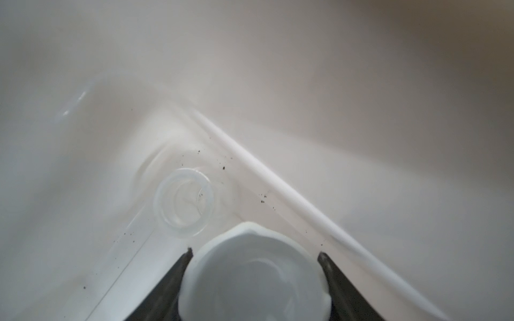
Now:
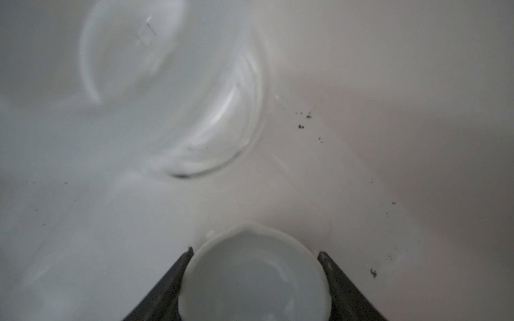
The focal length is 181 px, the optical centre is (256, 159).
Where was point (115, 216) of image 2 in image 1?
[163, 261]
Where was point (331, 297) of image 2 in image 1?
on the gripper
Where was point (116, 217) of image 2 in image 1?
[164, 262]
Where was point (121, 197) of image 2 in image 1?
[168, 249]
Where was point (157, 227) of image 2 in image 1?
hidden
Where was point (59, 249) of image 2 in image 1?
[128, 283]
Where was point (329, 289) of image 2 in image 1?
on the gripper
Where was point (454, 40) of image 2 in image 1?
[350, 154]
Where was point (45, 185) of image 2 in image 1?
[128, 243]
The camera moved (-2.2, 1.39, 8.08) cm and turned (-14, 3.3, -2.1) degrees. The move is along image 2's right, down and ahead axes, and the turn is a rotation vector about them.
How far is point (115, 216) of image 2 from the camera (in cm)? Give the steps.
Match in image 1: (163, 261)
Lens distortion: small, but non-square pixels can throw off triangulation
Depth by eye ≈ 9.8 cm
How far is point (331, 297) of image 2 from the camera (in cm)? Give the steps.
Match in image 1: it moves with the camera, so can't triangulate
Depth by eye ≈ 7.4 cm
